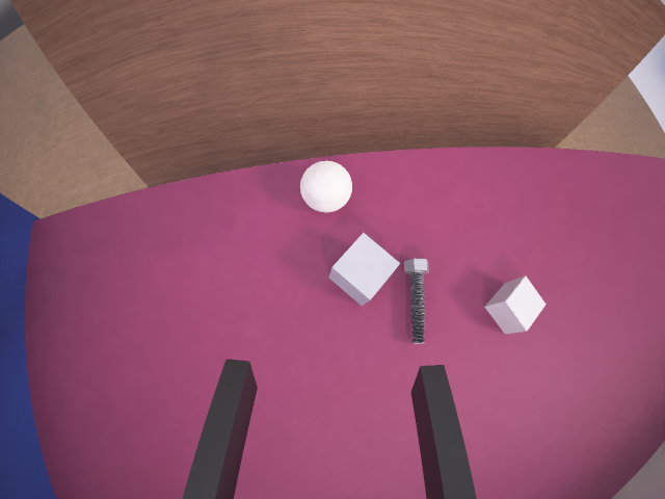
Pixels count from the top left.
1. Depth of the bolt at (417, 297) from the viewer?
The camera is 31.2 cm from the bolt at (417, 297).
2. is point (80, 138) closer than 300 cm to the camera
Return a boolean.
True
3. What's the distance to the block at (363, 269) from the camera position?
Roughly 28.5 cm from the viewpoint.
4. What's the distance to the ball at (326, 186) from the camera position?
Maybe 30.2 cm.
